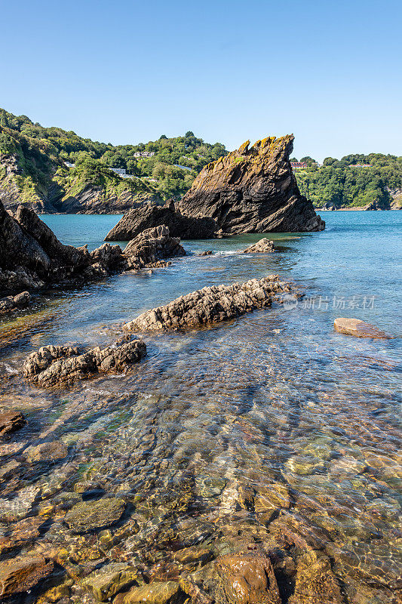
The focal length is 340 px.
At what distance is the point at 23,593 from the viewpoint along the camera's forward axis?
283 centimetres

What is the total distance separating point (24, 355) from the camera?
27.8 ft

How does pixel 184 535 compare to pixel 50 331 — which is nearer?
pixel 184 535

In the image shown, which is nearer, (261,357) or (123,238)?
(261,357)

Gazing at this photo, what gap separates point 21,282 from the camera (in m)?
16.3

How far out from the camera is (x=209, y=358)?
26.8 ft

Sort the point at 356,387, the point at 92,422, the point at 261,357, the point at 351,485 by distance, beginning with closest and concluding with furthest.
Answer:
the point at 351,485 < the point at 92,422 < the point at 356,387 < the point at 261,357

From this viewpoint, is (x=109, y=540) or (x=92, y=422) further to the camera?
(x=92, y=422)

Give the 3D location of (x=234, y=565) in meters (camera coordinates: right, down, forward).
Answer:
(0.30, 2.35, 3.04)

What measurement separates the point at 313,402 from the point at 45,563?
14.8 feet

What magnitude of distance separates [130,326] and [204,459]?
6426 mm

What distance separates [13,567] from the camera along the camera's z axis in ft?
9.95

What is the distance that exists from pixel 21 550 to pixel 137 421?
7.89 feet

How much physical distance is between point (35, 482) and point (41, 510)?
1.66 feet

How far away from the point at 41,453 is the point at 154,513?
2.01 meters

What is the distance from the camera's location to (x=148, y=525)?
139 inches

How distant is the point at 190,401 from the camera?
612 cm

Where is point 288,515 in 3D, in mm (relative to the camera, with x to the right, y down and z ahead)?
(934, 2275, 3633)

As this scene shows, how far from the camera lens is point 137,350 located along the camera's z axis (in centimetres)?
805

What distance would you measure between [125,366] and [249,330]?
13.9 ft

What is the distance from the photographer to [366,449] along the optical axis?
4.74 m

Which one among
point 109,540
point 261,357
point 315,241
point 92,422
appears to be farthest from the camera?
point 315,241

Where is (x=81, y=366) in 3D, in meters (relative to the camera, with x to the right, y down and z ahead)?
(-2.57, 1.39, 7.34)
